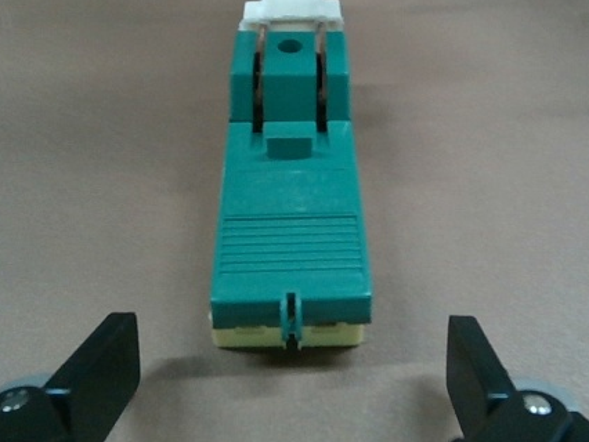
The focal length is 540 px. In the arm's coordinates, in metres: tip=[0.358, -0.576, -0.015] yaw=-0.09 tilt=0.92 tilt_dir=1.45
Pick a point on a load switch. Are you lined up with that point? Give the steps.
Load switch: pixel (291, 206)
Spot straight below the gripper: (292, 346)
Gap right in the image ≈ -0.001 m
Gap up in the image ≈ 0.026 m
Image right, in the arm's axes = (cos(yaw), sin(yaw)) = (cos(-0.09), sin(-0.09)) = (0.996, -0.090)
Image up, in the arm's axes = (-sin(yaw), cos(yaw)) = (0.090, 0.996)
Move = gap right * image right + gap up * image up = -0.001 * (0.996, -0.090) + 0.026 * (0.090, 0.996) = (0.001, 0.026) m
Goal = tip + move = (0.358, -0.576) + (0.001, 0.026) = (0.359, -0.550) m
Distance to move = sqrt(0.001^2 + 0.026^2) = 0.026 m
Lined up (within 0.02 m)? 0.026 >= 0.02, so no
